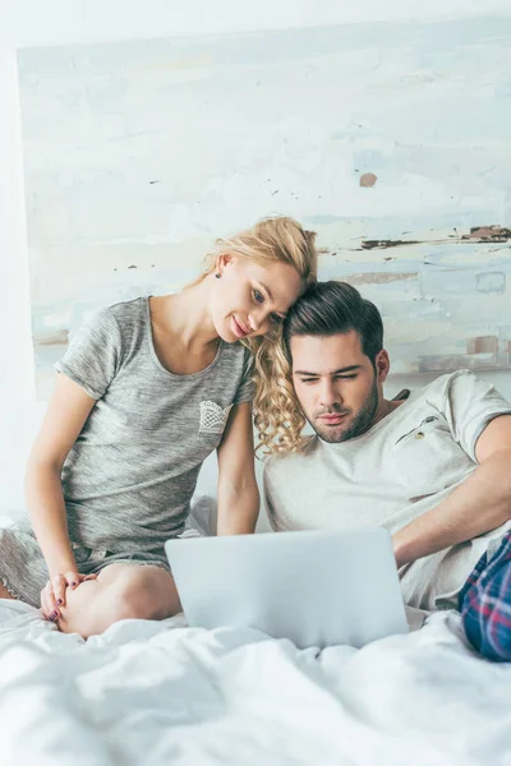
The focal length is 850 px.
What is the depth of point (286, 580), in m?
1.164
